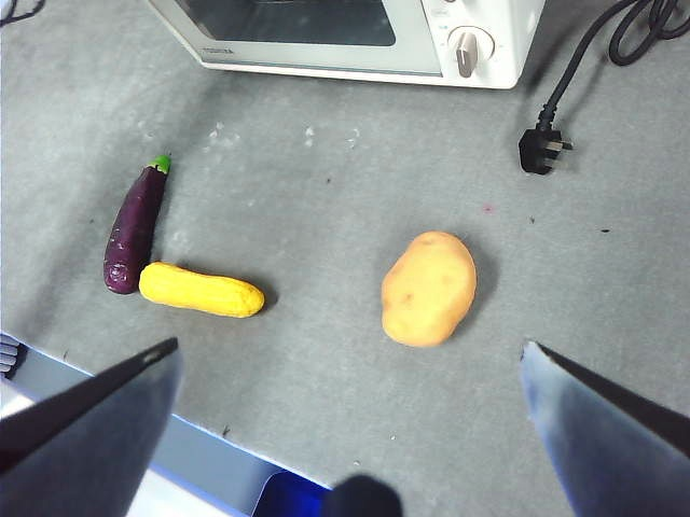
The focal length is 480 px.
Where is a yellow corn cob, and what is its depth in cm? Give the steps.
Pixel: (202, 290)
Endpoints: (198, 310), (205, 273)
Span in pixels = √((205 - 198)² + (310 - 273)²) = 38 px
Real span ≈ 3.5 cm
Distance from the camera = focal length × real span / span in pixels = 480 × 3.5 / 38 = 44.2 cm
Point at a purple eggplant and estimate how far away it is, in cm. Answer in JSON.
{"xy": [134, 226], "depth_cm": 50.8}
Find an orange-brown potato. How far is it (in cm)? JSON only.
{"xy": [430, 288], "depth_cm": 34.7}
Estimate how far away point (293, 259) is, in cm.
46.4
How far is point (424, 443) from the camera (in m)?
0.365
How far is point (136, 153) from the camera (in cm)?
59.9
